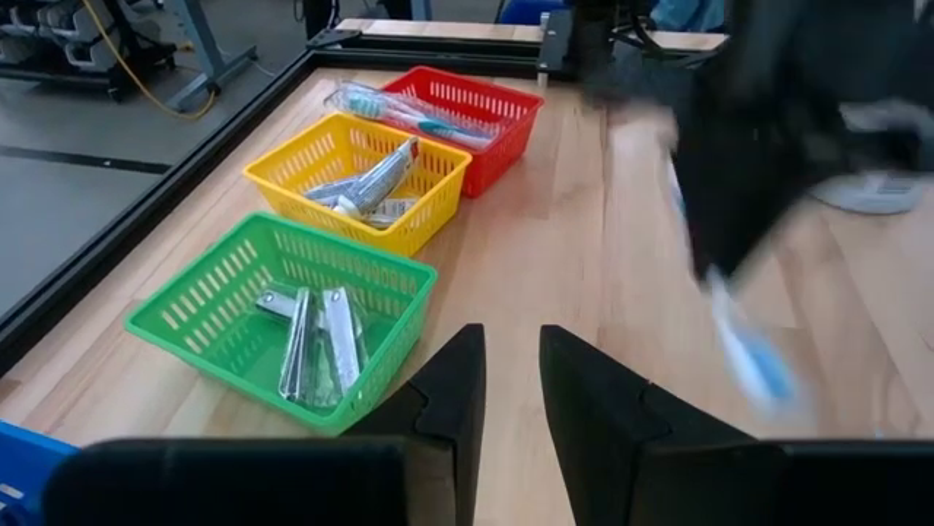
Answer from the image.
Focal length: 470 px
Q1. Is the gripper to the left of the yellow basket near column 339, row 148 in the image? Return JSON.
A1. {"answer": false}

Q2. Tell me the sideways distance I'd have to cover to line up with the green basket near column 199, row 319. (Unit: cm) Return JSON. Use signs: + is right.
A2. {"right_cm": -18.9}

Q3. Teleop check — nudging the hand 10 cm forward, would it still be short of the yellow basket near column 339, row 148? Return JSON.
A3. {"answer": true}

Q4. Would the hand remain short of the green basket near column 199, row 319 following a 40 cm forward move along its axis? Return JSON.
A4. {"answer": false}

Q5. From this vantage point, how far off is the red basket near column 482, row 101 (cm)? Return JSON.
A5. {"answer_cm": 47.8}

